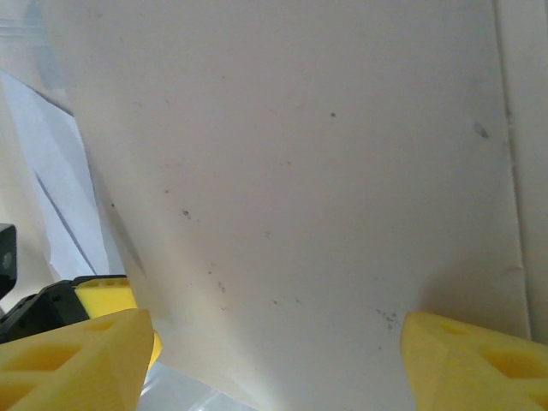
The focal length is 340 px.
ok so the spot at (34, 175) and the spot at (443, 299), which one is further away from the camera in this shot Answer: spot at (34, 175)
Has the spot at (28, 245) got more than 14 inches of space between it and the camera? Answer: yes
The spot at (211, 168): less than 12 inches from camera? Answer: yes
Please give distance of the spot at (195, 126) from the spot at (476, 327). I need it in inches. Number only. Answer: 4.6
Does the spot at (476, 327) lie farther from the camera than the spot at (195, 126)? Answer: no
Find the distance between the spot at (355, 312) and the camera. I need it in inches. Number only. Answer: 4.3
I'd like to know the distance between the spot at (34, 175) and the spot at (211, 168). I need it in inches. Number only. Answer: 19.1
